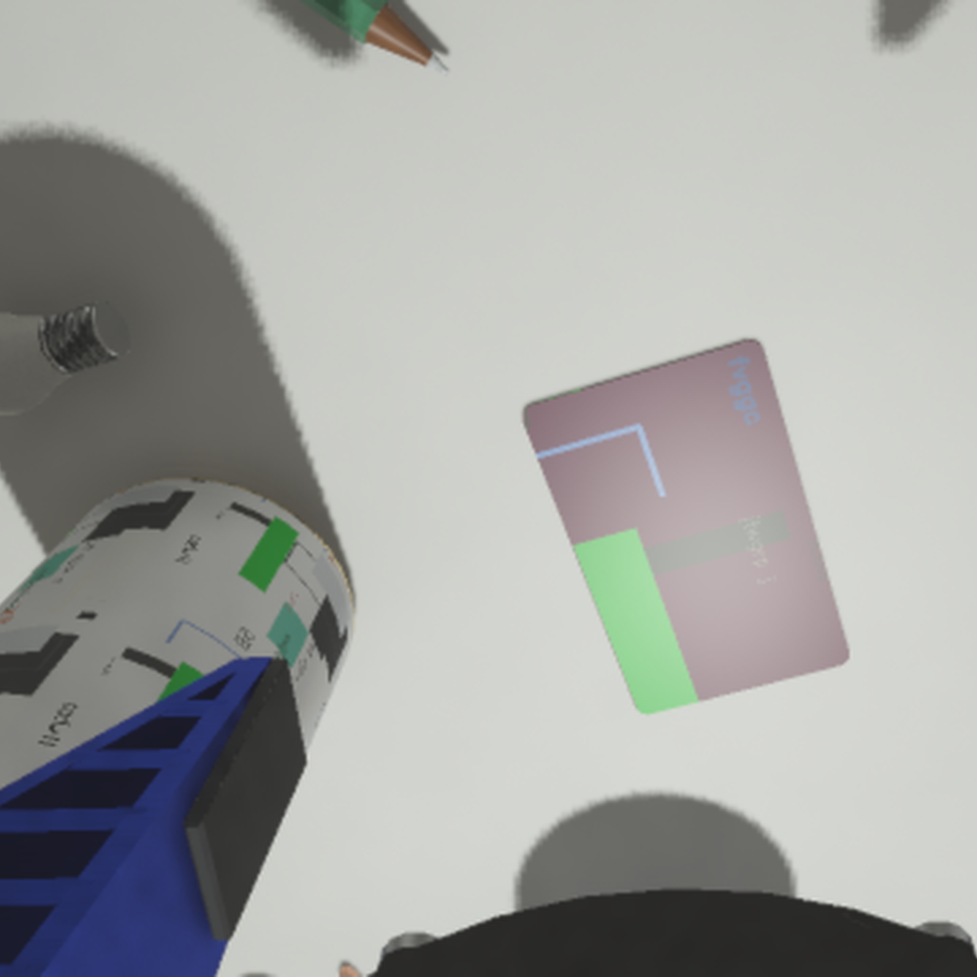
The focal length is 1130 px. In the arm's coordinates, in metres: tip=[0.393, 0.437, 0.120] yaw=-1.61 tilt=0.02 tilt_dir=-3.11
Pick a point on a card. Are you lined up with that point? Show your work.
Card: at (690, 527)
Where the gripper would land: (661, 373)
Gap right in the image ≈ 0.005 m
Gap up in the image ≈ -0.038 m
Image right, in the arm's axes = (cos(yaw), sin(yaw)) = (cos(-1.61), sin(-1.61)) = (-0.039, -0.999)
Image up, in the arm's axes = (-sin(yaw), cos(yaw)) = (0.999, -0.039)
Move = gap right · image right + gap up · image up = 0.005 · (-0.039, -0.999) + (-0.038) · (0.999, -0.039) = (-0.038, -0.004) m
Target = tip + move = (0.393, 0.437) + (-0.038, -0.004) = (0.355, 0.433) m
Distance to move = √((-0.038)² + (-0.004)²) = 0.038 m
Lined up (within 0.02 m)? 0.038 ≥ 0.02, so no
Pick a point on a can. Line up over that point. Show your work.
Can: at (90, 658)
Where the gripper would land: (661, 373)
Gap right in the image ≈ -0.095 m
Gap up in the image ≈ -0.022 m
Image right, in the arm's axes = (cos(yaw), sin(yaw)) = (cos(-1.61), sin(-1.61)) = (-0.039, -0.999)
Image up, in the arm's axes = (-sin(yaw), cos(yaw)) = (0.999, -0.039)
Move = gap right · image right + gap up · image up = -0.095 · (-0.039, -0.999) + (-0.022) · (0.999, -0.039) = (-0.018, 0.096) m
Target = tip + move = (0.393, 0.437) + (-0.018, 0.096) = (0.375, 0.533) m
Distance to move = √((-0.018)² + 0.096²) = 0.098 m
Lined up before the move (within 0.02 m)? 0.098 ≥ 0.02, so no
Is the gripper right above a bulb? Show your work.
Bulb: at (28, 354)
Where the gripper would land: (661, 373)
Gap right in the image ≈ -0.123 m
Gap up in the image ≈ 0.013 m
Image right, in the arm's axes = (cos(yaw), sin(yaw)) = (cos(-1.61), sin(-1.61)) = (-0.039, -0.999)
Image up, in the arm's axes = (-sin(yaw), cos(yaw)) = (0.999, -0.039)
Move = gap right · image right + gap up · image up = -0.123 · (-0.039, -0.999) + 0.013 · (0.999, -0.039) = (0.018, 0.122) m
Target = tip + move = (0.393, 0.437) + (0.018, 0.122) = (0.411, 0.559) m
Distance to move = √(0.018² + 0.122²) = 0.123 m
Lined up (within 0.02 m)? 0.123 ≥ 0.02, so no
